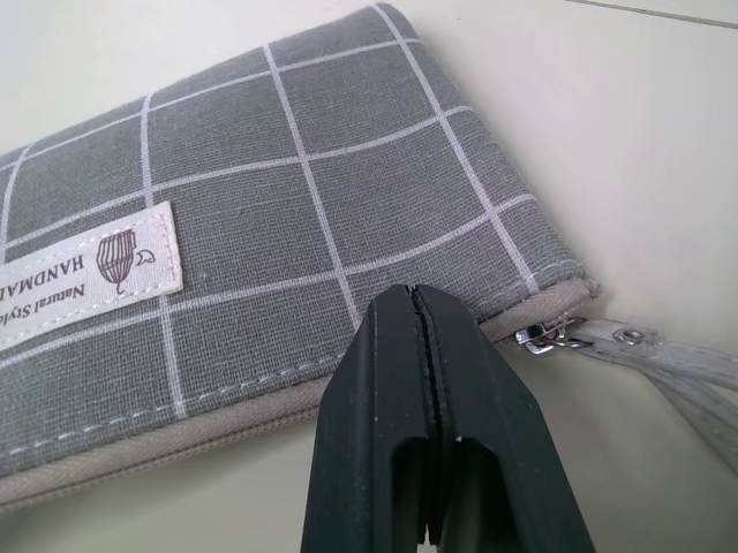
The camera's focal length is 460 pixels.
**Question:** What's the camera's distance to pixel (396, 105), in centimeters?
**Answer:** Around 12.2 cm.

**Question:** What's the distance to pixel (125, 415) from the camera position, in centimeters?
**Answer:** Pixel (125, 415) sits about 9.1 cm away.

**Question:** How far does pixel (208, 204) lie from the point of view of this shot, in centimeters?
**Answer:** Its depth is about 11.4 cm.

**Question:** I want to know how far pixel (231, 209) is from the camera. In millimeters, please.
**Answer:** 113 mm from the camera.

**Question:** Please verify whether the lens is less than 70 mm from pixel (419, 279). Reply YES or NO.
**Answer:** NO

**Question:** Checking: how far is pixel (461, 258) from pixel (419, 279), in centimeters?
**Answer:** Best guess: 1.1 cm.

